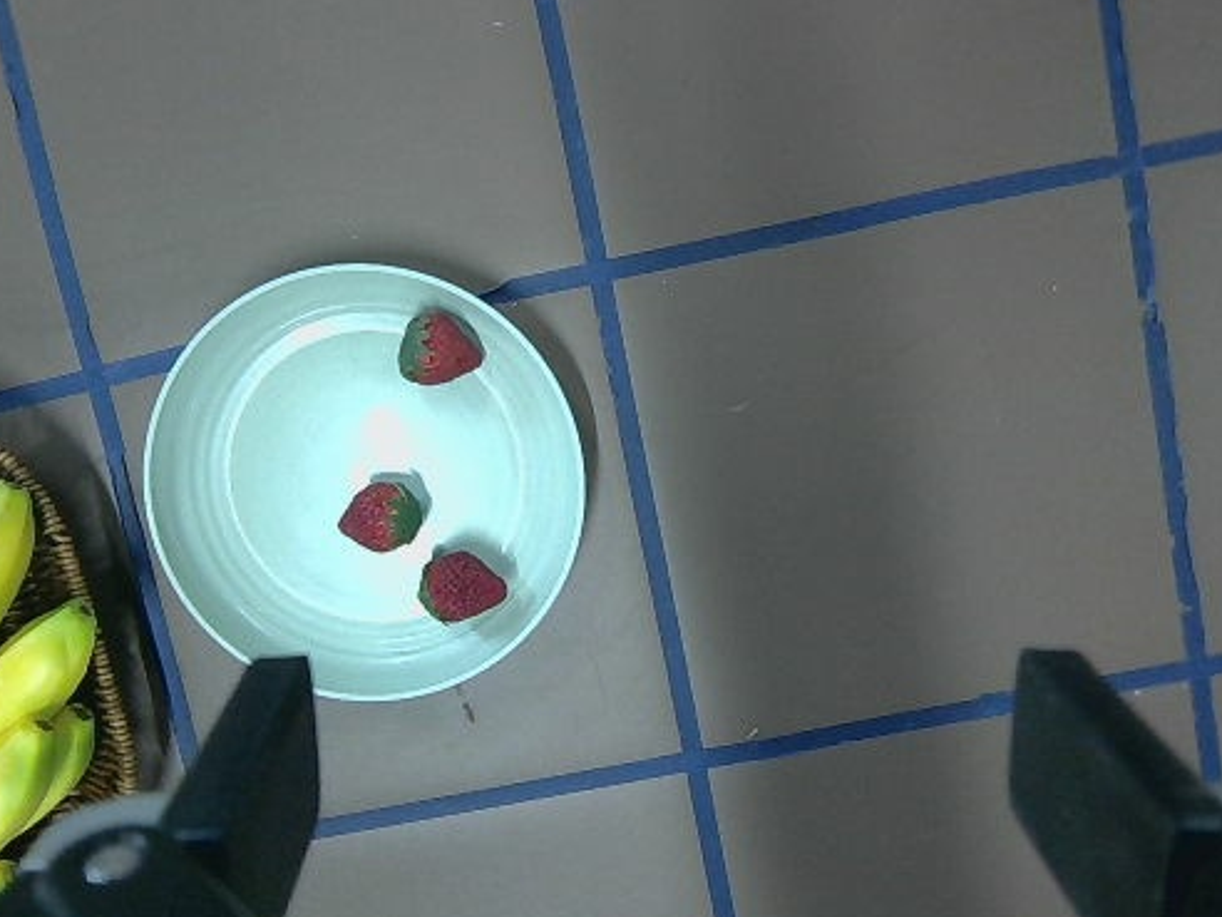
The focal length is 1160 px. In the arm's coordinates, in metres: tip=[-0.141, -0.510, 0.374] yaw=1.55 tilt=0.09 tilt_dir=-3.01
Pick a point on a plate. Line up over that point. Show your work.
Plate: pixel (262, 475)
Where the gripper would land: (635, 382)
Gap right in the picture ≈ -0.172 m
Gap up in the picture ≈ -0.040 m
Picture right, in the arm's axes = (cos(yaw), sin(yaw)) = (cos(1.55), sin(1.55)) = (0.021, 1.000)
Picture up, in the arm's axes = (-sin(yaw), cos(yaw)) = (-1.000, 0.021)
Move = gap right × picture right + gap up × picture up = -0.172 × (0.021, 1.000) + (-0.040) × (-1.000, 0.021) = (0.036, -0.173) m
Target = tip + move = (-0.141, -0.510) + (0.036, -0.173) = (-0.105, -0.683) m
Distance to move = √(0.036² + (-0.173)²) = 0.177 m
Lined up to begin with (within 0.02 m)? 0.177 ≥ 0.02, so no
